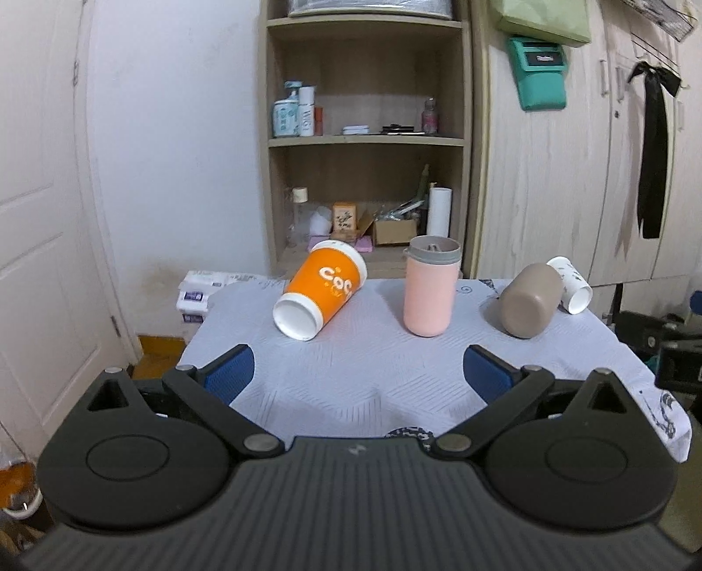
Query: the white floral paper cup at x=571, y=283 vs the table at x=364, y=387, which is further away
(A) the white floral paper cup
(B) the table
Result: A
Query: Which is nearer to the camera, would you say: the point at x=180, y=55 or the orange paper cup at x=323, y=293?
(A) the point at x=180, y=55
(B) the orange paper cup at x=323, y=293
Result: B
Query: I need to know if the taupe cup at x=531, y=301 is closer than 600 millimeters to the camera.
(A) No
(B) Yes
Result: B
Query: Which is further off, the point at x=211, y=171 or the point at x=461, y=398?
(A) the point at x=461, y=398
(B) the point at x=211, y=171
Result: B
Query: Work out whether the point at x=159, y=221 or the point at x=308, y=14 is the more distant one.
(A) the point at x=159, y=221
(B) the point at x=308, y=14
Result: A
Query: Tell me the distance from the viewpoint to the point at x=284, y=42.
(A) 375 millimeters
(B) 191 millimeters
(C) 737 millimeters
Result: C
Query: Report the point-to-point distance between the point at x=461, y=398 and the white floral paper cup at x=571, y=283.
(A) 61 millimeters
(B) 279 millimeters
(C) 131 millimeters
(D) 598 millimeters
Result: B
